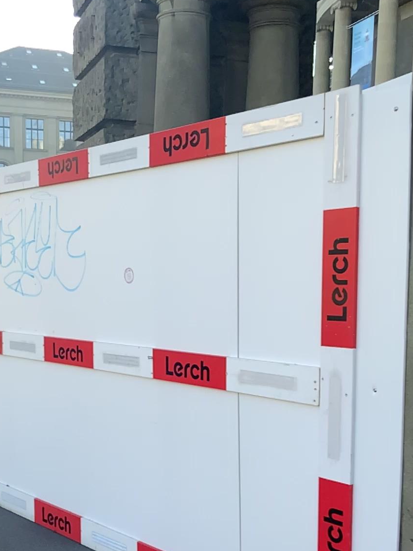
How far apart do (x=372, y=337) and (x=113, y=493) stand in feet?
6.02

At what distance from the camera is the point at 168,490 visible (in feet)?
11.9

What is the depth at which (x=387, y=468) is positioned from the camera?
2751mm

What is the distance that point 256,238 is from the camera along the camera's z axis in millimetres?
3214

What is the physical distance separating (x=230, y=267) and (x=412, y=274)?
33.8 inches

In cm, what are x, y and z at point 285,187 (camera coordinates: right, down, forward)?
(31, -34, 312)

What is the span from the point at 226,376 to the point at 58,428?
144 centimetres

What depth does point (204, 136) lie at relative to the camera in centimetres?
340

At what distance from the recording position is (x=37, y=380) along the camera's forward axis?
450cm

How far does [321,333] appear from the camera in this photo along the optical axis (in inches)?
115

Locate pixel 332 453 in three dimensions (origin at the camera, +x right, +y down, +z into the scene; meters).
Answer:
(0.47, 0.66, 2.89)

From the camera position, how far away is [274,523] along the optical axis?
10.2 ft

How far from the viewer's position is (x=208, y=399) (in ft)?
11.2

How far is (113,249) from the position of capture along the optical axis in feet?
12.8

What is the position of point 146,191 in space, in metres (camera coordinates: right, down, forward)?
(-0.28, -0.40, 3.70)
